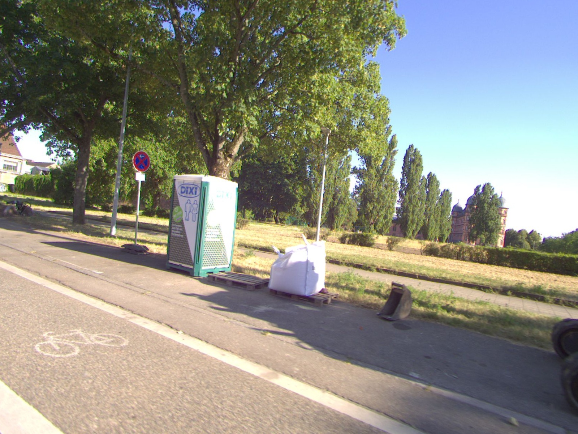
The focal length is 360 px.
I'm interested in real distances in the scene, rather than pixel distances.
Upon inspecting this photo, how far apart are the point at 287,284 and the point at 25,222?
1488 cm

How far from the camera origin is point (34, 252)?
9.29 metres

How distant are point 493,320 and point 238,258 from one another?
6614mm

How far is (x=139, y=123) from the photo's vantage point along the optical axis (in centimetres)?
1865

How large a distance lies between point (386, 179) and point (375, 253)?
211 ft

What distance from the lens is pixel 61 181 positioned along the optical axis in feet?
132

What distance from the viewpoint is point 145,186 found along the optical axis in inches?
1425

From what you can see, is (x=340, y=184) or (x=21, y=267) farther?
(x=340, y=184)

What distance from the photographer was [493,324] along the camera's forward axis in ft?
21.2

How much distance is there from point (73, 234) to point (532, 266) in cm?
1885

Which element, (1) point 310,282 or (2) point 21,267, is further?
(2) point 21,267

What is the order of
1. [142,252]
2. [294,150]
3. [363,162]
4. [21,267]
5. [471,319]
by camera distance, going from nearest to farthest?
[471,319], [21,267], [142,252], [294,150], [363,162]

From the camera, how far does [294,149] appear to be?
1688 cm

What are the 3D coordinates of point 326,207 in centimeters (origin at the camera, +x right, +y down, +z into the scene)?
(578, -136, 5483)

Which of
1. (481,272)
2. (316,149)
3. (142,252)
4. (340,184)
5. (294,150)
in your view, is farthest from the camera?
(340,184)

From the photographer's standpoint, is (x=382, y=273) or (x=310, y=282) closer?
(x=310, y=282)

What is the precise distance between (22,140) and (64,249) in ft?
56.8

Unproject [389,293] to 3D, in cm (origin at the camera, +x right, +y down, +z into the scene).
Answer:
(223, 162, 776)

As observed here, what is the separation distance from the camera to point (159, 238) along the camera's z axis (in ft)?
50.6

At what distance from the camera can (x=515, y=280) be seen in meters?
11.5

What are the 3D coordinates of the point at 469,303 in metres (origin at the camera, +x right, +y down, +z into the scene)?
(3.99, 1.85, 7.70)

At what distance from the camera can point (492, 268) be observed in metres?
14.4

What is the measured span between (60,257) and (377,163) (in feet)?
35.2
